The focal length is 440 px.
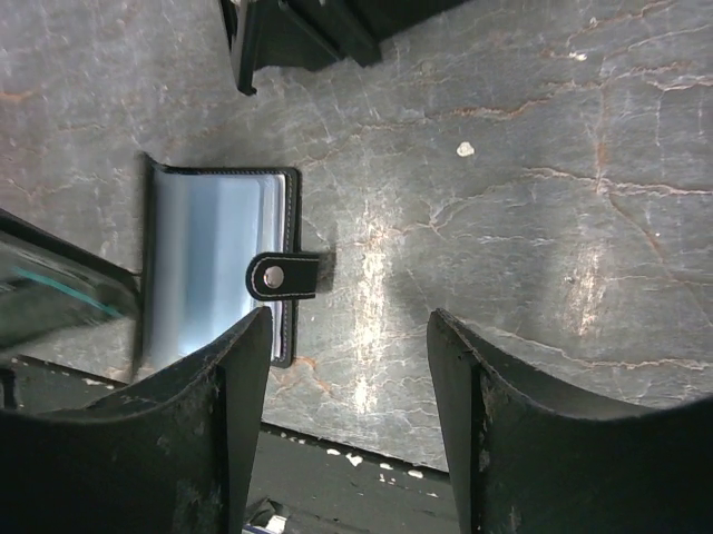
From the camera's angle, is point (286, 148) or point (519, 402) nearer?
point (519, 402)

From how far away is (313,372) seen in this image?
8.97 inches

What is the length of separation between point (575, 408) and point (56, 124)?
33.4 centimetres

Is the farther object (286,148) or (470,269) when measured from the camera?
(286,148)

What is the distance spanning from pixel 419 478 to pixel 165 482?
172 millimetres

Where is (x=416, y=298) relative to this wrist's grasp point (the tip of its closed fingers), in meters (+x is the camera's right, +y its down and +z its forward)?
(0.031, -0.003, 0.056)

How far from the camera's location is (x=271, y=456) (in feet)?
0.79

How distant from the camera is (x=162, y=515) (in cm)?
6.8

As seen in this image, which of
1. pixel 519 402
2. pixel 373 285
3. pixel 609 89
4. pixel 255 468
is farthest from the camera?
pixel 255 468

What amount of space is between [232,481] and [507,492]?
61 mm

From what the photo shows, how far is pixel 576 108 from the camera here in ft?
0.57

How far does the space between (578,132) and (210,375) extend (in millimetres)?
167

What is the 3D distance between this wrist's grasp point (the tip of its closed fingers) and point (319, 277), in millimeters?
76

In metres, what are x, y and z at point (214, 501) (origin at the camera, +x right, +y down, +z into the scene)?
(-0.029, 0.047, 0.088)

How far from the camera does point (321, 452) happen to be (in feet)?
0.75

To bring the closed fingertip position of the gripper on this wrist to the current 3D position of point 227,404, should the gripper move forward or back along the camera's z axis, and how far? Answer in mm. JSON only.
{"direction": "back", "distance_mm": 52}

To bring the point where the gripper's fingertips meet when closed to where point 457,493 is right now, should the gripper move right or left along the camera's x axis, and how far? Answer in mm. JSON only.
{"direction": "right", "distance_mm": 28}

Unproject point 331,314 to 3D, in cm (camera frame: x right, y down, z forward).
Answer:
(-1.2, 2.3, 22.1)

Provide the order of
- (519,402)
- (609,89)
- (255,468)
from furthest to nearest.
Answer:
1. (255,468)
2. (609,89)
3. (519,402)

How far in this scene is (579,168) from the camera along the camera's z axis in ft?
0.58

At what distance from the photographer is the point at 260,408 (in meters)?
0.13

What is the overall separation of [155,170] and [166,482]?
8.93 inches

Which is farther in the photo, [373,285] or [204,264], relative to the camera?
[204,264]

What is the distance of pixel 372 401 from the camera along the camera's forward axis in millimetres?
217

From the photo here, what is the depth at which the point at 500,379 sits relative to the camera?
0.285ft

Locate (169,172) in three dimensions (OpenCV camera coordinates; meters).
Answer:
(-0.107, -0.055, 0.251)

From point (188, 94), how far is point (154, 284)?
11.2 centimetres
